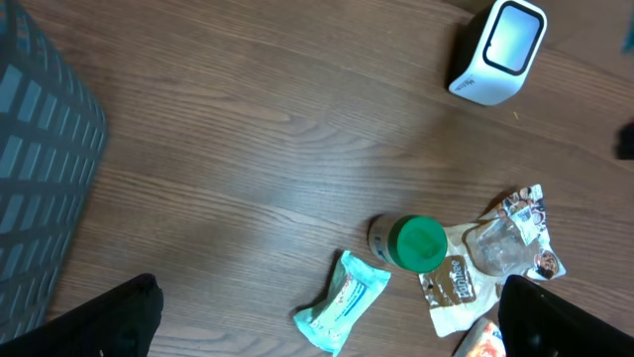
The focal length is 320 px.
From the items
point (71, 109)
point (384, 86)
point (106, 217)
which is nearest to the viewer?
point (71, 109)

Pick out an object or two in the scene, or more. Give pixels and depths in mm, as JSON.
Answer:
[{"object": "grey basket", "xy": [40, 188], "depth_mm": 253}, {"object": "white scanner", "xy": [498, 52], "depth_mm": 433}]

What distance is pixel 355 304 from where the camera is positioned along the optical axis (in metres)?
0.397

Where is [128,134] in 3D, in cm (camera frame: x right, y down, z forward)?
(-22.7, -5.4, 38.1)

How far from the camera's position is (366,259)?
0.440 m

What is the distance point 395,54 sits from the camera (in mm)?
476

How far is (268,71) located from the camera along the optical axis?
428mm

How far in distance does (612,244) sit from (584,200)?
9.3 centimetres

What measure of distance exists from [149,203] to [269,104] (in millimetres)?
193

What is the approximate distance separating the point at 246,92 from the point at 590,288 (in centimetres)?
63.3

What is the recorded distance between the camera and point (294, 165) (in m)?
0.427

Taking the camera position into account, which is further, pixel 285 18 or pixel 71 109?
pixel 285 18

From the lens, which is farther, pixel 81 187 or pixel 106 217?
pixel 106 217

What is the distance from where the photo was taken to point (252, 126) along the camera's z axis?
1.370ft

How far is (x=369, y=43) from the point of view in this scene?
18.40 inches

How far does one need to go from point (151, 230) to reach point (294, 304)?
0.199 metres

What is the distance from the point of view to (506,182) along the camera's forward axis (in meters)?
0.506

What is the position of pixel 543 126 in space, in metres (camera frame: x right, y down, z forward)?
(0.376, -0.089, 0.533)
